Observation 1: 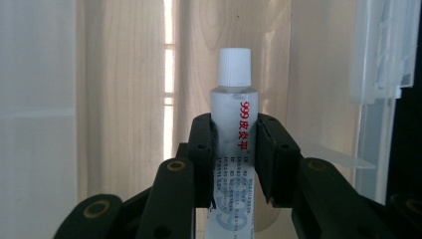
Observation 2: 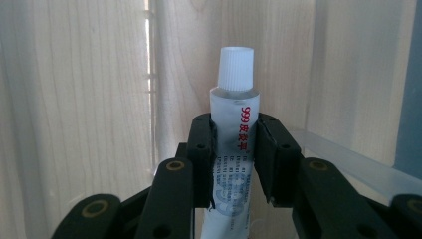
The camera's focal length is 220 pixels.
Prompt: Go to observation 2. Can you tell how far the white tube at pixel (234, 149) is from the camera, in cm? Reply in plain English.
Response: Seen from the camera, the white tube at pixel (234, 149) lies at a depth of 9.3 centimetres.

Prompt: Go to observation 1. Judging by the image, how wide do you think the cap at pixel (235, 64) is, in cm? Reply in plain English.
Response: The real width of the cap at pixel (235, 64) is roughly 1.3 centimetres.

